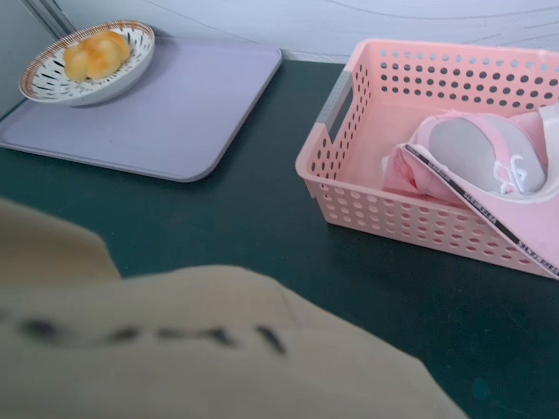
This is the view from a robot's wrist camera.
is the spot at (304,356) more distant from the lens than the spot at (269,279)
Reply YES or NO.
Answer:
NO.
How far away does the spot at (181,20) sit from the point where this was shot? Tell me briefly.
Answer:
Looks like 23.7 inches.
So how far away from us is the spot at (518,409) in this picture? Tell me briefly.
Answer:
Approximately 8.3 inches.
please estimate depth for the spot at (273,414)
Tell me briefly.
Answer:
Its depth is about 10.5 inches.
What's the z-distance of the spot at (345,310) from the camera? Tell me briefly.
Answer:
Approximately 11.5 inches.
Can you tell how far the spot at (258,49) is from the camera? Tell me briefly.
Answer:
Depth: 22.7 inches.
If I drew a straight line from the spot at (518,409) to the spot at (258,49), how long would it be? Tell me briefly.
Answer:
Approximately 23.1 inches.
